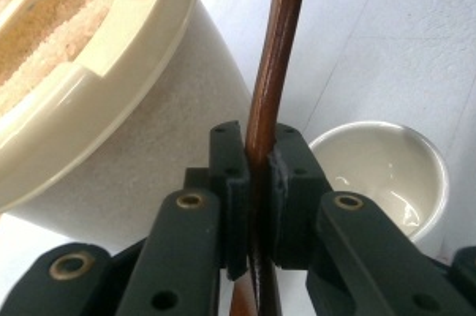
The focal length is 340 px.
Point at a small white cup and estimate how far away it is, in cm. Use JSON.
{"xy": [381, 163], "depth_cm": 16.3}
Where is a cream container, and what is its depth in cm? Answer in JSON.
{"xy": [78, 161], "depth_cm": 13.3}
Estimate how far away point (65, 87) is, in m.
0.12
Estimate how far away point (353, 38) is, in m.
0.27
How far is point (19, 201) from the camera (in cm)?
13.9
